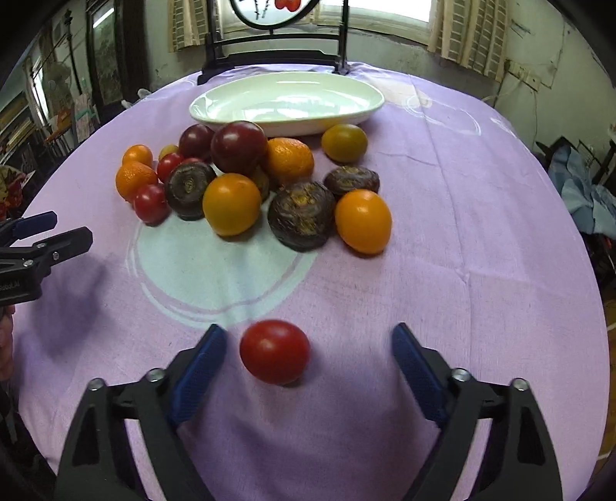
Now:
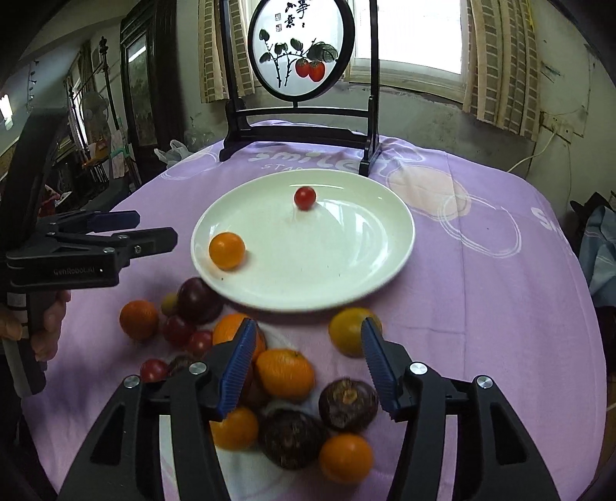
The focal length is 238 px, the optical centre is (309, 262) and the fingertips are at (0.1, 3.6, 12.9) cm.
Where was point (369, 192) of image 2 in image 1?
[342, 83]
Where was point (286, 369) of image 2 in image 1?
[289, 147]
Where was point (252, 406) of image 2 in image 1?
[256, 184]
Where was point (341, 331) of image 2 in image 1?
[333, 137]
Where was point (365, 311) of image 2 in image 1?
[350, 125]
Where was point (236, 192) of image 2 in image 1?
[223, 87]
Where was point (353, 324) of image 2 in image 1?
[342, 131]
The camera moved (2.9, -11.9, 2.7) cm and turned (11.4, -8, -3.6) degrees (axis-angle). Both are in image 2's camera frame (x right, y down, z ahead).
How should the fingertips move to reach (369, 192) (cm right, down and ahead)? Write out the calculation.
Match in image 1: (342, 83)
Lens distortion: too large to triangulate
Depth: about 30.8 cm
Right of the camera: about 8.2 cm
Down from the camera: about -9.6 cm
Offset = (right, down, depth) - fingertips = (8.2, -9.6, 30.8) - (0.1, 3.6, 12.9) = (8.1, -13.2, 17.9) cm
Between the fingers? no
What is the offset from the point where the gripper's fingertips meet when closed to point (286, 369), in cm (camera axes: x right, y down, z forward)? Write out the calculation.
Match in image 1: (289, 147)
Lens distortion: too large to triangulate
Depth: about 14.4 cm
Right of the camera: about -1.5 cm
Down from the camera: about 7.0 cm
Offset = (right, down, depth) - fingertips = (-1.5, 7.0, 14.4) - (0.1, 3.6, 12.9) = (-1.6, 3.4, 1.5) cm
Between the fingers? no
